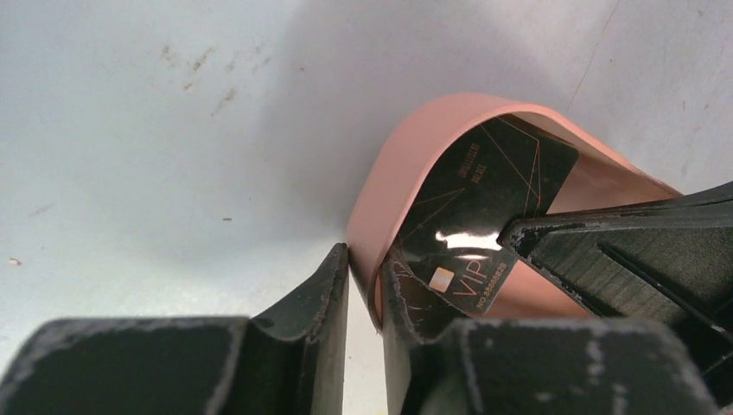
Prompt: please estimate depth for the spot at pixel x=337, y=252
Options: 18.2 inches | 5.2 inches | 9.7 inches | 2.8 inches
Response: 5.2 inches

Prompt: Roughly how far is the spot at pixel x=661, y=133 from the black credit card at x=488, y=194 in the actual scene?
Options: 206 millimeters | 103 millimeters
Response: 206 millimeters

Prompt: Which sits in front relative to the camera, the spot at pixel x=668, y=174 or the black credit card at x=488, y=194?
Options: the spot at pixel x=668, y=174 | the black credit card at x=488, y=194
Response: the black credit card at x=488, y=194

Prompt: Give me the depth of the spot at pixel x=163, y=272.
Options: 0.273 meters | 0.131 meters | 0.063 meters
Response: 0.131 meters

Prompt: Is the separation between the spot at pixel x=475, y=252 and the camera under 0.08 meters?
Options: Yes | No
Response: No

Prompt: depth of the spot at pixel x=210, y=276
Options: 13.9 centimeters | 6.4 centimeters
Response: 13.9 centimeters

